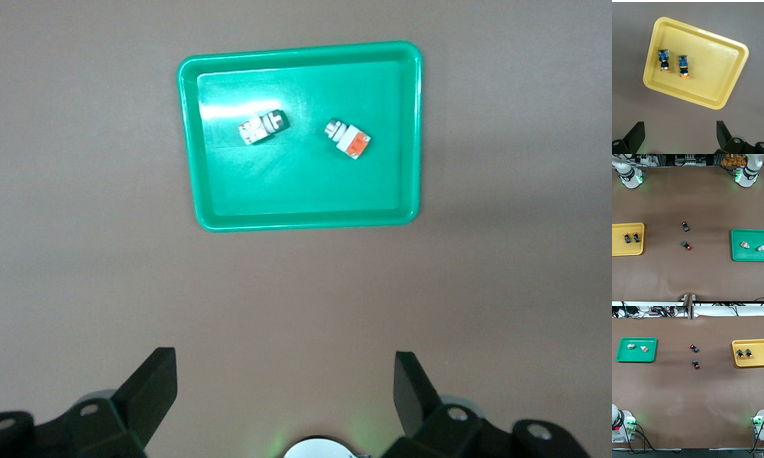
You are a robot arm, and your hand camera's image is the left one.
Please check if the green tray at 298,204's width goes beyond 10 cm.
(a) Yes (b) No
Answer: a
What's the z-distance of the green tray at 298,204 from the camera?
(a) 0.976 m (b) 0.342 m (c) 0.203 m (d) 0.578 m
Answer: d
